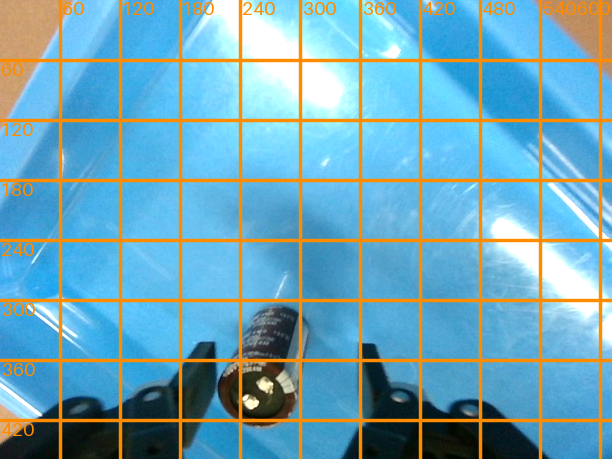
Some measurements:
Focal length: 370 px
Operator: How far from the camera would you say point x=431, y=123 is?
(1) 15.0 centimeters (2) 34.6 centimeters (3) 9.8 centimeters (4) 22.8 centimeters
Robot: (1)
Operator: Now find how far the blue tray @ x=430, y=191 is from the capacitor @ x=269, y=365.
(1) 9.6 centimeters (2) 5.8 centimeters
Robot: (1)
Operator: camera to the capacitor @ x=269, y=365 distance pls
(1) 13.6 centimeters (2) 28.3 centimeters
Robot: (1)
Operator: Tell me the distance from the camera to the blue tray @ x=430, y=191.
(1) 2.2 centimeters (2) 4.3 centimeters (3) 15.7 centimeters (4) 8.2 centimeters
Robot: (3)
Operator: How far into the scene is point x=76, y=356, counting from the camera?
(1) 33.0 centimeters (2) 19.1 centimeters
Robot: (2)
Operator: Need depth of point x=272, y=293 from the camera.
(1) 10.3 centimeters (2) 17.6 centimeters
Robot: (2)
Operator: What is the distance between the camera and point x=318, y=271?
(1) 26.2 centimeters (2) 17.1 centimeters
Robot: (2)
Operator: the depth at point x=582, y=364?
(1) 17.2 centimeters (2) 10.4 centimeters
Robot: (1)
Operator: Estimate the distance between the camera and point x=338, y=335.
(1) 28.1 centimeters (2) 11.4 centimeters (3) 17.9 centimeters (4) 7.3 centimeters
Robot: (3)
